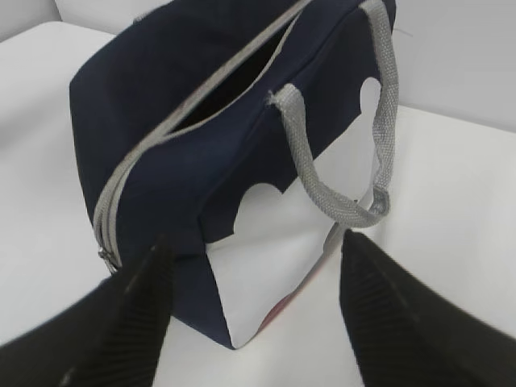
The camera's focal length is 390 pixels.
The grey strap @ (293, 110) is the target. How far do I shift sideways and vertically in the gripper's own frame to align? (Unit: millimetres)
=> right by 20, up by 24
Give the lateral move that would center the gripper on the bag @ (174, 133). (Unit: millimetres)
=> left by 40
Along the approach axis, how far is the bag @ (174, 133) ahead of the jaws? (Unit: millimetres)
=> 94
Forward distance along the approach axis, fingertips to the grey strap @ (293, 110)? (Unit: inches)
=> 3.5
